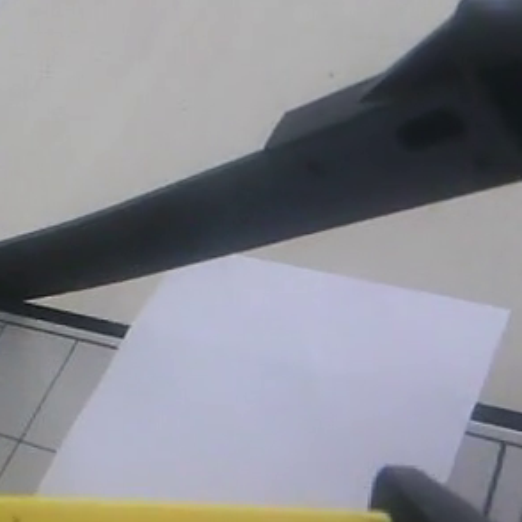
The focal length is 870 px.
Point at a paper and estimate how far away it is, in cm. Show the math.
Pixel: (267, 384)
Endpoints: (105, 374), (477, 391)
Size in the image = sqrt((477 - 105)**2 + (391 - 374)**2) = 372 px
Real size ~ 10.9 cm
Depth = focal length * real size / size in the image = 870 * 10.9 / 372 = 25.5 cm
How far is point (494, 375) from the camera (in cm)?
27.6
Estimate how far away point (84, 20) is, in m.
0.477
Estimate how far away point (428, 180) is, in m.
0.176
